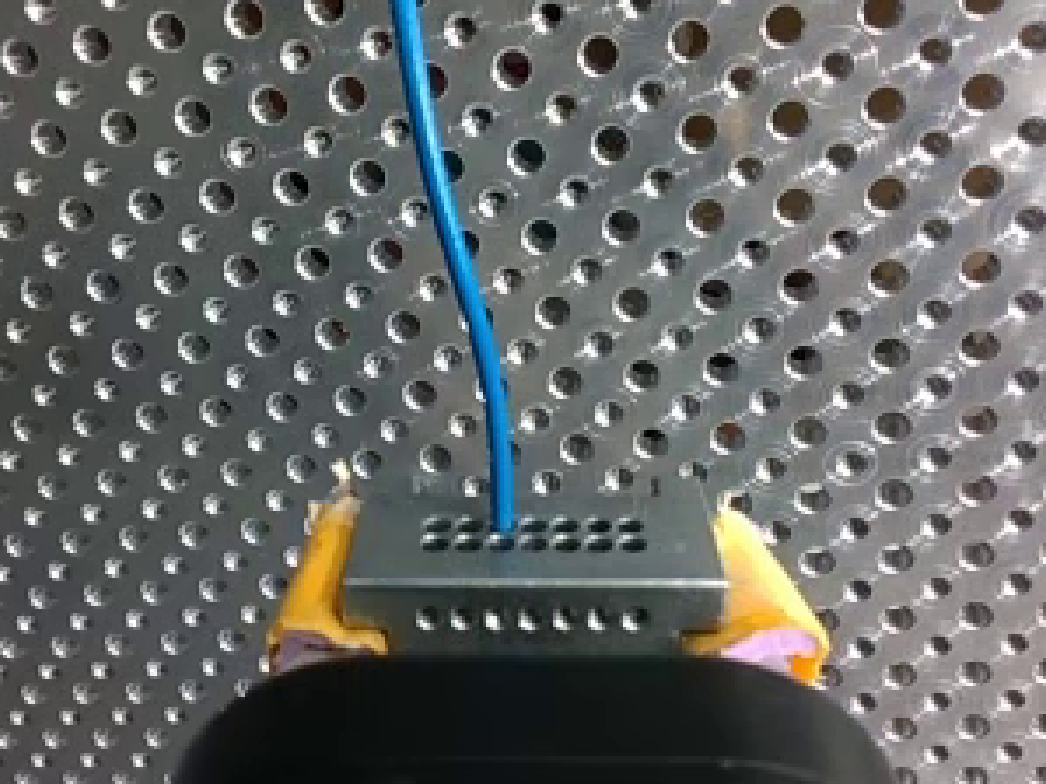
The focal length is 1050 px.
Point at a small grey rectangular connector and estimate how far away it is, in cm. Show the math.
Pixel: (599, 582)
Edges: (348, 575), (722, 575)
Apparent size = 722 - 348 = 374 px
Actual size: about 4.3 cm
Depth = focal length * actual size / apparent size = 1050 * 4.3 / 374 = 12.1 cm
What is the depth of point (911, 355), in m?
0.26
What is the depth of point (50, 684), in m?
0.36
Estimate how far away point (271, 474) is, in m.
0.30
